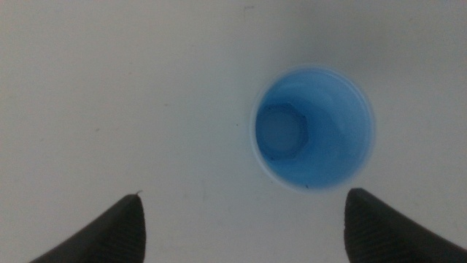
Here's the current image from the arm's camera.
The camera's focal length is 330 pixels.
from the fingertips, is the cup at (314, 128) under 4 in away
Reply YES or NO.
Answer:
NO
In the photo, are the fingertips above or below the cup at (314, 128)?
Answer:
below
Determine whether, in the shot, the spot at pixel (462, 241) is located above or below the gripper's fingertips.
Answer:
below
